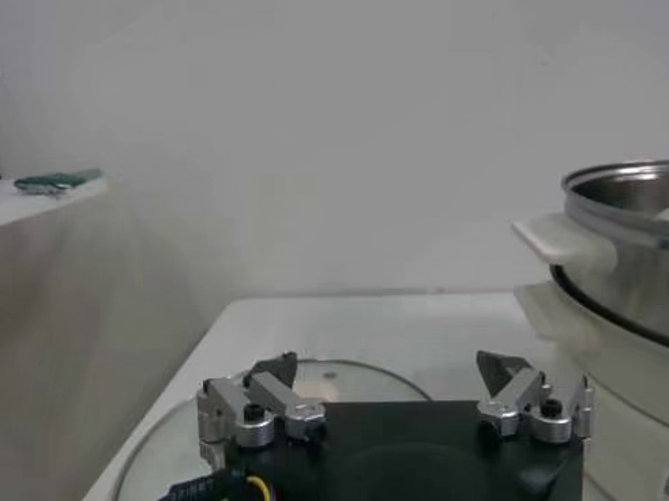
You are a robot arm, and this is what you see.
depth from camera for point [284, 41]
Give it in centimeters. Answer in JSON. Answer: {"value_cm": 58.4}
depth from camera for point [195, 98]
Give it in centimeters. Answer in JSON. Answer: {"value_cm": 62.1}
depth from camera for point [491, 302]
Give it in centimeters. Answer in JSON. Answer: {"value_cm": 62.8}
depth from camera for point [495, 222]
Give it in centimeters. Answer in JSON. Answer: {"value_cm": 63.4}
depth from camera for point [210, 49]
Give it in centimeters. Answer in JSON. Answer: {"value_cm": 59.8}
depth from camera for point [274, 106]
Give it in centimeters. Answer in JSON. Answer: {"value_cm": 61.4}
